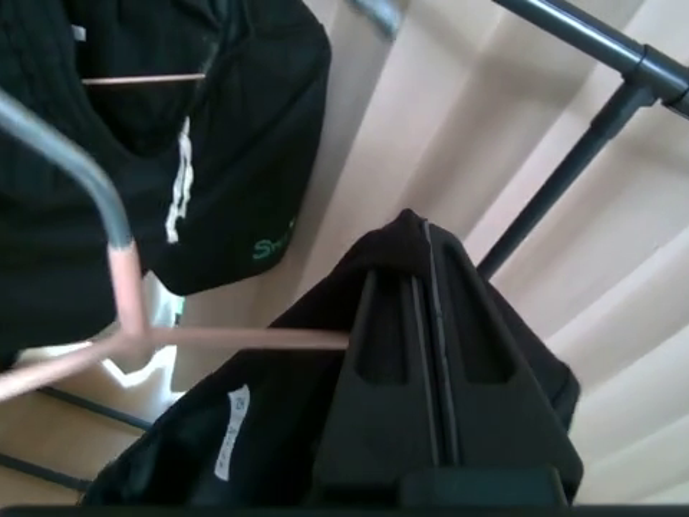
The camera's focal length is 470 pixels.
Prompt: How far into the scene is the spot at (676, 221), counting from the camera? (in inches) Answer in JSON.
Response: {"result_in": 25.6}

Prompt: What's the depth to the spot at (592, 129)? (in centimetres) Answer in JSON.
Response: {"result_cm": 38.9}

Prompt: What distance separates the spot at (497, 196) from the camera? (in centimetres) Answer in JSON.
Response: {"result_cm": 66.3}

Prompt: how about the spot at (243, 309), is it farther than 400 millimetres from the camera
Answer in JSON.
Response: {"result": true}

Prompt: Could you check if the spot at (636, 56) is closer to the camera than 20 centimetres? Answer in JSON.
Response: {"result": false}

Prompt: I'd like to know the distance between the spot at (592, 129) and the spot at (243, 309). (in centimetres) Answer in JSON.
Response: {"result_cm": 81.8}

